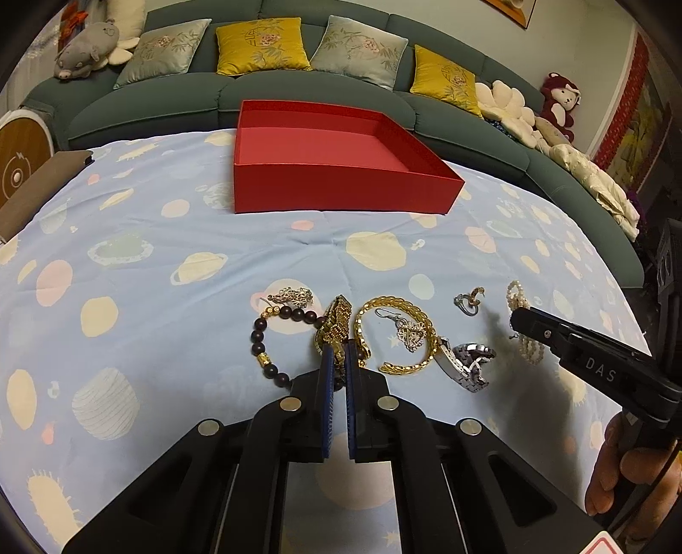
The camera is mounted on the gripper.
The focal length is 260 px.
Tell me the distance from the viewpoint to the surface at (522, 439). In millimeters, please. about 134 millimetres
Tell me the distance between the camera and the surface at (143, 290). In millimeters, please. about 152 millimetres
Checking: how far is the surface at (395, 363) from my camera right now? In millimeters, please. about 162 millimetres
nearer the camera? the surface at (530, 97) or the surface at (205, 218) the surface at (205, 218)
